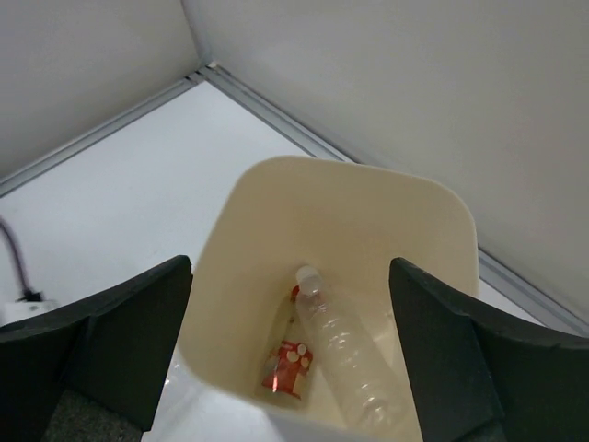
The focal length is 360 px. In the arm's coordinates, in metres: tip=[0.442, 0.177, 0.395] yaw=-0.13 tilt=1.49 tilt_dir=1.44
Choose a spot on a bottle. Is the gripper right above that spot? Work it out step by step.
Bottle: pixel (363, 382)
Going straight down, the gripper lands at: (303, 397)
Offset right in the picture ≈ 0.063 m
Offset up in the picture ≈ 0.009 m
Picture right, in the arm's axes = (cos(yaw), sin(yaw)) = (cos(-0.13), sin(-0.13)) = (0.992, -0.130)
Picture up, in the arm's axes = (-sin(yaw), cos(yaw)) = (0.130, 0.992)
Move = offset right × picture right + offset up × picture up = 0.063 × (0.992, -0.130) + 0.009 × (0.130, 0.992) = (0.064, 0.001) m
Goal = tip + move = (0.442, 0.177) + (0.064, 0.001) = (0.506, 0.178) m
Length of the move = √(0.064² + 0.001²) = 0.064 m
Lined up (within 0.02 m)? 0.064 ≥ 0.02, so no
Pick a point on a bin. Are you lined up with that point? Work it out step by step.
Bin: pixel (342, 218)
Going straight down, the gripper lands at: (303, 397)
Offset right in the picture ≈ 0.042 m
Offset up in the picture ≈ 0.141 m
Picture right, in the arm's axes = (cos(yaw), sin(yaw)) = (cos(-0.13), sin(-0.13)) = (0.992, -0.130)
Picture up, in the arm's axes = (-sin(yaw), cos(yaw)) = (0.130, 0.992)
Move = offset right × picture right + offset up × picture up = 0.042 × (0.992, -0.130) + 0.141 × (0.130, 0.992) = (0.060, 0.134) m
Goal = tip + move = (0.442, 0.177) + (0.060, 0.134) = (0.502, 0.311) m
Length of the move = √(0.060² + 0.134²) = 0.147 m
Lined up (within 0.02 m)? 0.147 ≥ 0.02, so no
